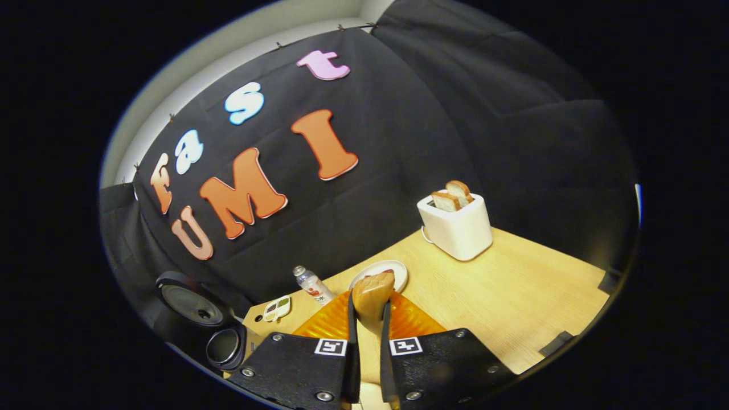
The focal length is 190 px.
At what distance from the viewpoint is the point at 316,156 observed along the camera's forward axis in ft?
2.105

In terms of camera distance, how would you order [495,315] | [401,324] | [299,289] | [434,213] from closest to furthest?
1. [401,324]
2. [495,315]
3. [434,213]
4. [299,289]

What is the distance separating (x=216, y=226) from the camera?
601 mm

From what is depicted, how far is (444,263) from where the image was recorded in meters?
0.458

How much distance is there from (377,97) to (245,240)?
897 millimetres

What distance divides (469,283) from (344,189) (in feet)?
1.829

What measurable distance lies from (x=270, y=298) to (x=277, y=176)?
70.8 centimetres

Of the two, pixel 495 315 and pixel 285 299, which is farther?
pixel 285 299

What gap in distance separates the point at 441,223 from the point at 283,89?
821 mm

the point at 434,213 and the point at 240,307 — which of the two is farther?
the point at 240,307

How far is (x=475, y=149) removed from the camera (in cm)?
64.9

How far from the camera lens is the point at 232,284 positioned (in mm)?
704

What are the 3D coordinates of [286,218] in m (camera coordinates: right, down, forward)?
(-0.325, 0.044, 0.669)

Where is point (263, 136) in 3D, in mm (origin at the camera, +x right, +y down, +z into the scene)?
(-414, -321, 574)

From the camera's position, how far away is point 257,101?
0.526 meters

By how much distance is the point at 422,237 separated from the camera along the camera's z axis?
66.1cm

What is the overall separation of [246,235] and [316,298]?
44.4cm

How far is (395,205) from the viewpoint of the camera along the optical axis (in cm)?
74.4

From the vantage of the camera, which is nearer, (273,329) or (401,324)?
(401,324)

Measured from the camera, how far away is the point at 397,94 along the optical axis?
632 mm

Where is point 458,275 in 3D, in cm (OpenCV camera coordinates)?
(22.5, 19.1, 38.3)

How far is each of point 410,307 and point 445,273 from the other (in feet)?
1.274

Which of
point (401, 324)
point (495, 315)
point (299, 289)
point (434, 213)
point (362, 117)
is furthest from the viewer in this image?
point (299, 289)
